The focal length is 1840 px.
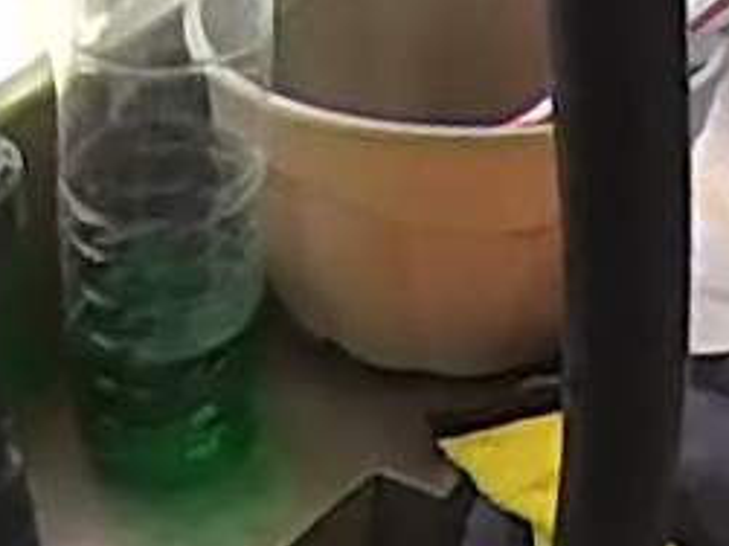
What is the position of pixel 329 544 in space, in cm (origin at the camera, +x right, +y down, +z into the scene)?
(-1.0, 8.1, 54.9)

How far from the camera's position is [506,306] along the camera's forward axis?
57.0 cm

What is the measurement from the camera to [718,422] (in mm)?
524

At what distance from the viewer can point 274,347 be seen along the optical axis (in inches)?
23.76

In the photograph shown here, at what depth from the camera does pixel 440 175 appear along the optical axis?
0.533 metres

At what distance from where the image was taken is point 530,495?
52.4cm

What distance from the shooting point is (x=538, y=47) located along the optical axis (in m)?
0.684

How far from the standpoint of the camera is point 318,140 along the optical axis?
0.533 m

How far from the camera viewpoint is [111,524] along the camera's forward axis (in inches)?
21.93

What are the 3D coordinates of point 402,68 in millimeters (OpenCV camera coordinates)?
(14, -75, 680)

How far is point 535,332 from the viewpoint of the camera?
0.580 metres

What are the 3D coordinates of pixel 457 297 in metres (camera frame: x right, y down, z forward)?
(0.029, 0.008, 0.570)
